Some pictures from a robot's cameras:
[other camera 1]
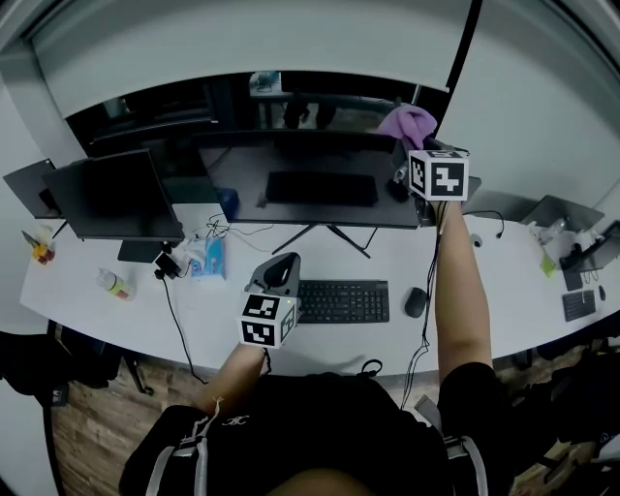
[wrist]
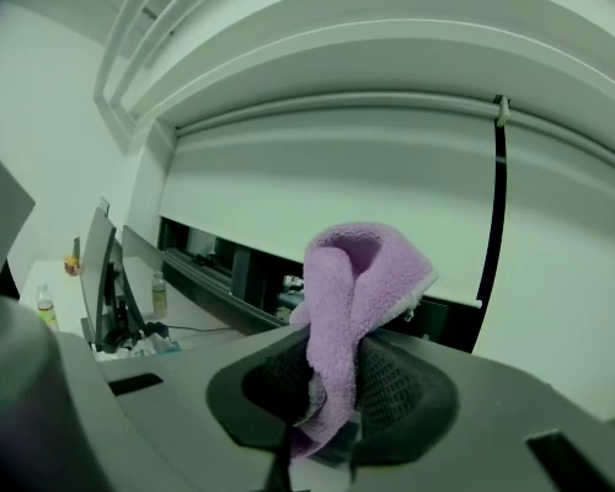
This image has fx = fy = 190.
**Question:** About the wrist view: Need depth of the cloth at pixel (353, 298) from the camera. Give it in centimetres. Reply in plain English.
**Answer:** The estimated depth of the cloth at pixel (353, 298) from the camera is 10.3 cm.

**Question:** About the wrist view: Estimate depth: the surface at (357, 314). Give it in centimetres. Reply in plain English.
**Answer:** The surface at (357, 314) appears at a camera distance of 9.9 cm.

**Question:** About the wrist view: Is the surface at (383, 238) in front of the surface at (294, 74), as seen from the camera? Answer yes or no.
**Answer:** yes

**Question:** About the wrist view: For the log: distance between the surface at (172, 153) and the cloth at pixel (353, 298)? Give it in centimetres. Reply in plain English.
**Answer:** The straight-line distance between the surface at (172, 153) and the cloth at pixel (353, 298) is 161.6 cm.

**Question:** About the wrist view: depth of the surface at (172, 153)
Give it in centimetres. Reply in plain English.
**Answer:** From the lens, the surface at (172, 153) is about 114.7 cm away.

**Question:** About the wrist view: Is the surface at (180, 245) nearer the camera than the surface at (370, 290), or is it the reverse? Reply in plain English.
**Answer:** Comparing the surface at (180, 245) with the surface at (370, 290), the nearer to the camera is the surface at (370, 290).

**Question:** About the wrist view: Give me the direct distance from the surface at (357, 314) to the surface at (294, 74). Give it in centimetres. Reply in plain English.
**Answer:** The Euclidean distance from the surface at (357, 314) to the surface at (294, 74) measures 76.9 cm.

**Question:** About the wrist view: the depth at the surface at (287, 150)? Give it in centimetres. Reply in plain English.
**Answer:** The surface at (287, 150) sits 68.2 cm from the camera.

